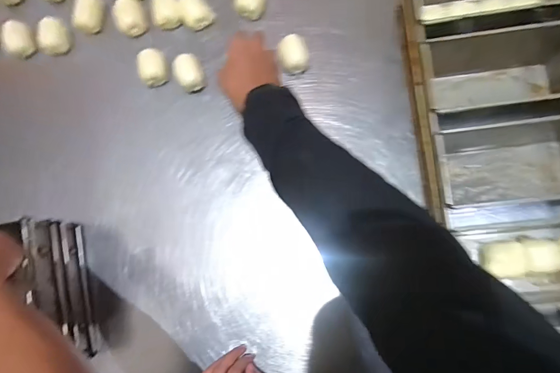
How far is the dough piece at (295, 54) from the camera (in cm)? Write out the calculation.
Edges: (292, 33), (292, 74)
Actual size ≈ 6.4 cm
Apparent size = 74 − 33 = 41 px
Focal length ≈ 310 px
Distance = focal length × actual size ÷ apparent size = 310 × 6.4 ÷ 41 = 48.4 cm
